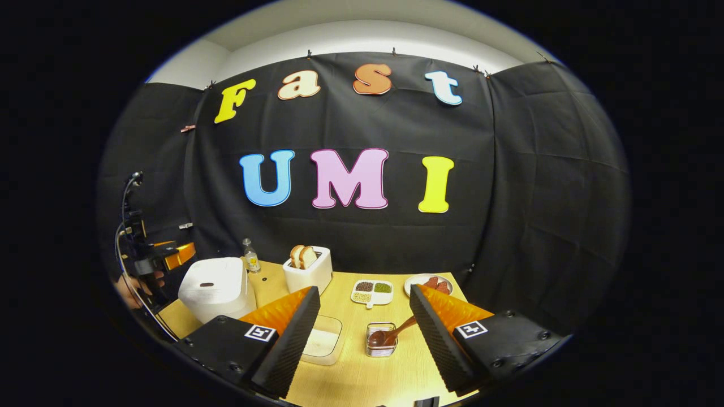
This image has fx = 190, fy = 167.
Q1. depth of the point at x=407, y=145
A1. 77 centimeters.

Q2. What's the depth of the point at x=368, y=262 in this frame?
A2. 89 centimeters.

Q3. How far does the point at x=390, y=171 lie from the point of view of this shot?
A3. 80 centimeters.

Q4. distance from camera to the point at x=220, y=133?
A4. 74 centimeters.

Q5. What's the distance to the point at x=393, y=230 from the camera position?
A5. 85 centimeters.

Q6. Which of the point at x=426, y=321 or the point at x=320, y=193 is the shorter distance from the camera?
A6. The point at x=426, y=321.

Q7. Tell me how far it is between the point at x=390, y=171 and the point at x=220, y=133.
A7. 103 centimeters.

